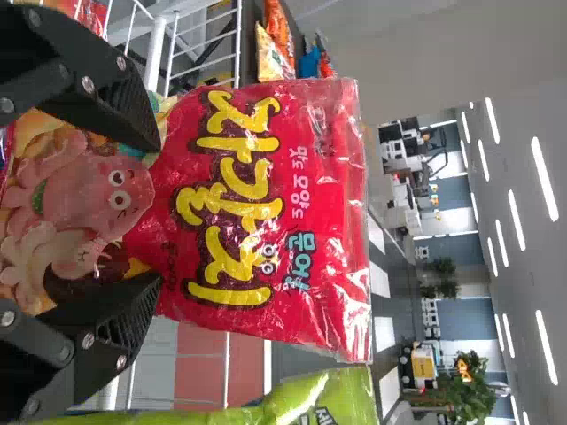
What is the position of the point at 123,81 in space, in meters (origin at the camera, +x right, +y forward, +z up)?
(-0.061, 0.128, 0.048)

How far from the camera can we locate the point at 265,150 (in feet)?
0.550

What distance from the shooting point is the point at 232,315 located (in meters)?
0.153

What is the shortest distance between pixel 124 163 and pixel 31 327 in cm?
9.6

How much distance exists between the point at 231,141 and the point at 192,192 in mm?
30

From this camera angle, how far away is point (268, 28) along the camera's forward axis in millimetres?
1025

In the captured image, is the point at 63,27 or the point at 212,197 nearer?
the point at 63,27

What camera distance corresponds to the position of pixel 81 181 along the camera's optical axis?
0.172 metres

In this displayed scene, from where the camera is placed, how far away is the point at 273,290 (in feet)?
0.515

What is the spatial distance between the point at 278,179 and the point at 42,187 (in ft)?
0.394

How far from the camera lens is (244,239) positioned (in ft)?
0.512

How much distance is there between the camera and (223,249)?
0.155 meters

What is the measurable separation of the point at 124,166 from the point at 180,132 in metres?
0.033

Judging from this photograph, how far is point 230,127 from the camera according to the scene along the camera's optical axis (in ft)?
0.545

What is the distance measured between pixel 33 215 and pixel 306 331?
0.146m

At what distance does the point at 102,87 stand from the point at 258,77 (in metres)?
0.893

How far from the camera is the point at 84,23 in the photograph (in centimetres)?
28.9

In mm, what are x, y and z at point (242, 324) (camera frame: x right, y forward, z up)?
(-20, 154, -50)

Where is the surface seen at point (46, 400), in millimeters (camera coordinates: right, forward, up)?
(-70, 101, -56)

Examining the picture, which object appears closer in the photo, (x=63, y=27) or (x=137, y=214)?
(x=63, y=27)

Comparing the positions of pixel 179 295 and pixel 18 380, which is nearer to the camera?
pixel 18 380
